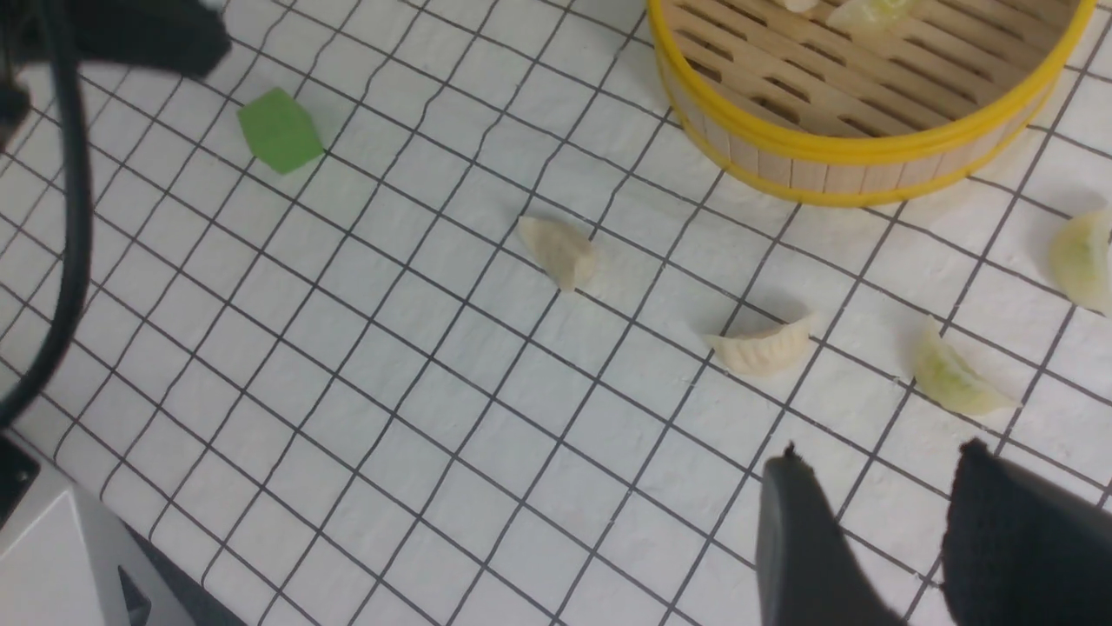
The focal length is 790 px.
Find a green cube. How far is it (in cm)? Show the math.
Position in the image: (275, 124)
Endpoints: (259, 97), (299, 166)
Size in pixels = √((299 − 259)² + (166 − 97)²) = 80 px
Physical size ≈ 5.1 cm
Depth = focal length × physical size / size in pixels = 790 × 5.1 / 80 = 50.4 cm
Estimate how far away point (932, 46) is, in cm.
42.2
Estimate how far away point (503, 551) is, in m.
0.436
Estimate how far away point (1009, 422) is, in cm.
39.3
